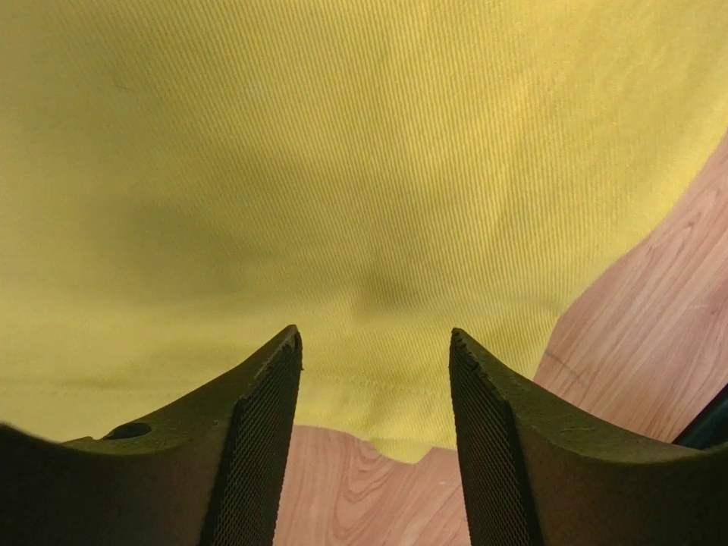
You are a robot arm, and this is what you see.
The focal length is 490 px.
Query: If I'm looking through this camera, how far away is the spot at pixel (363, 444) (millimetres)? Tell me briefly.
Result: Looking through the camera, the spot at pixel (363, 444) is about 267 millimetres away.
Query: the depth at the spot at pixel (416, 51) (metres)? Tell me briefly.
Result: The range from the camera to the spot at pixel (416, 51) is 0.156 metres.
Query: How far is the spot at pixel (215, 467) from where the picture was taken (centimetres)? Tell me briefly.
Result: The estimated depth of the spot at pixel (215, 467) from the camera is 7.0 centimetres.
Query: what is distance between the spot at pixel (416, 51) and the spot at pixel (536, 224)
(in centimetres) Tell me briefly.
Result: Going straight from the spot at pixel (416, 51) to the spot at pixel (536, 224) covers 8.3 centimetres.
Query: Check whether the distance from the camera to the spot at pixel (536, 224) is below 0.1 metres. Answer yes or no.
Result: no
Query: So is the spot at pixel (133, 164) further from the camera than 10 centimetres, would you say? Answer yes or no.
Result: yes
